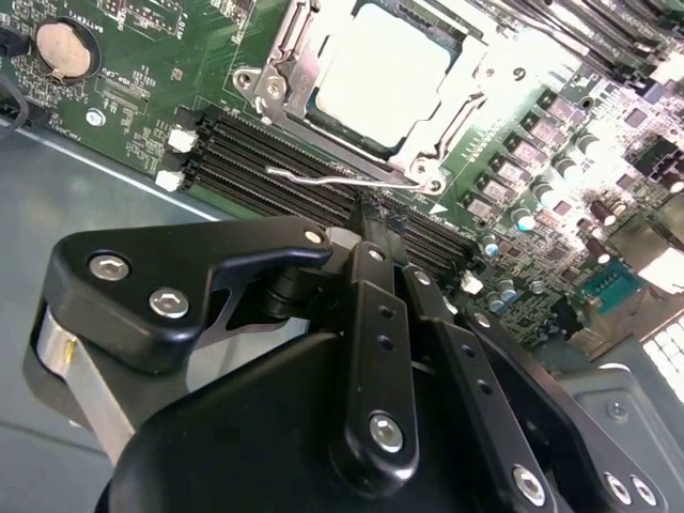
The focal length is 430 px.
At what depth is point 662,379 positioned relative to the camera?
18.1 centimetres

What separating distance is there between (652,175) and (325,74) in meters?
0.143

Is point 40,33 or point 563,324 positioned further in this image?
point 563,324

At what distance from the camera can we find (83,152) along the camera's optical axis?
0.624 ft

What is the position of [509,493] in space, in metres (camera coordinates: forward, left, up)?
(0.061, -0.025, -0.035)

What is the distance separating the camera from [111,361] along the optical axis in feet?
0.226

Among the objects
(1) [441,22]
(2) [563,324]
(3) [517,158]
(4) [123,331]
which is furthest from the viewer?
(2) [563,324]

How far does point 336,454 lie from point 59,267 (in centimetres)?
5.3

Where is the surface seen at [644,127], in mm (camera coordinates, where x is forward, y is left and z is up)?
(175, -127, 53)

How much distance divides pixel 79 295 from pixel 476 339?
81 millimetres

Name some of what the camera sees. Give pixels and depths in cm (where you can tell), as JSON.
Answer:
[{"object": "thin wire lever", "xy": [342, 180]}, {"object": "cpu cover", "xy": [280, 59], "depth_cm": 16.2}]

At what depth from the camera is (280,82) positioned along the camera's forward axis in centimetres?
16.5

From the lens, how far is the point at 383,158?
184 mm

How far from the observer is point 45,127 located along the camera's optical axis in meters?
0.187

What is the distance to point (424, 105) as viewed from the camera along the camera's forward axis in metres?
0.167

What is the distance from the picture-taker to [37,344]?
3.01 inches

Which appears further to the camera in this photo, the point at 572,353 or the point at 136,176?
the point at 572,353

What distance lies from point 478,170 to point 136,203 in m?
0.152
